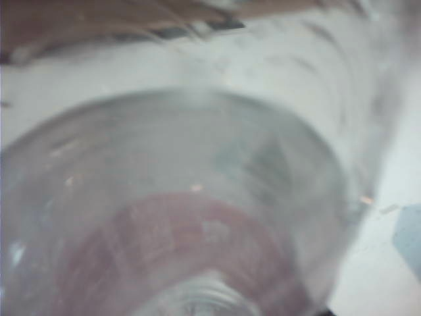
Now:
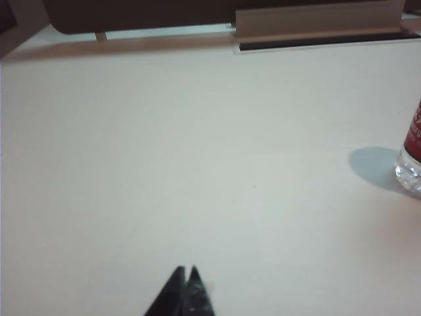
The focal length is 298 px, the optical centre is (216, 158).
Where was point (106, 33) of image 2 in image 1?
out of view
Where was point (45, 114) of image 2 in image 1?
out of view
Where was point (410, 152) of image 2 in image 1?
out of view
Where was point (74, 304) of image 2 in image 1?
out of view
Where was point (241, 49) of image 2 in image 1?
out of view
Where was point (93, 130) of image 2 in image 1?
out of view
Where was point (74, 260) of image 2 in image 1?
out of view
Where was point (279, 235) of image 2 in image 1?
out of view
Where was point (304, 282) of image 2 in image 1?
out of view
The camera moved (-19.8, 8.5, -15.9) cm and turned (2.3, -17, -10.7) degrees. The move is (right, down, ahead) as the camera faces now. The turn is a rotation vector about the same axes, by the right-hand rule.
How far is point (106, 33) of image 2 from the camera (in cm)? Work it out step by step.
Same point in image 1: out of view, so can't triangulate
Depth by eye ~ 75.4 cm
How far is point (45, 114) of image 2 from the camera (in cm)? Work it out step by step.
Same point in image 1: out of view, so can't triangulate
Depth by eye ~ 44.4 cm
